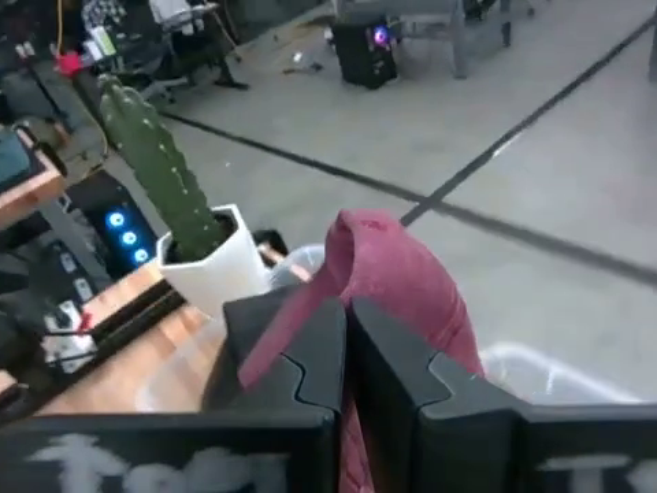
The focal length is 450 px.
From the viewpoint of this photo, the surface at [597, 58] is two hundred ninety-seven centimetres away.
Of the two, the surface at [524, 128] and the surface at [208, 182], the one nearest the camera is the surface at [524, 128].
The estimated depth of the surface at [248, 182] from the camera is three hundred two centimetres.
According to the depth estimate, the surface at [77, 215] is two hundred thirteen centimetres from the camera.
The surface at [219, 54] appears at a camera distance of five hundred three centimetres.
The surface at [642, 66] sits two hundred seventy-one centimetres from the camera.
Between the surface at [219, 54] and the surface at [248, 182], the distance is two hundred seventy-seven centimetres.
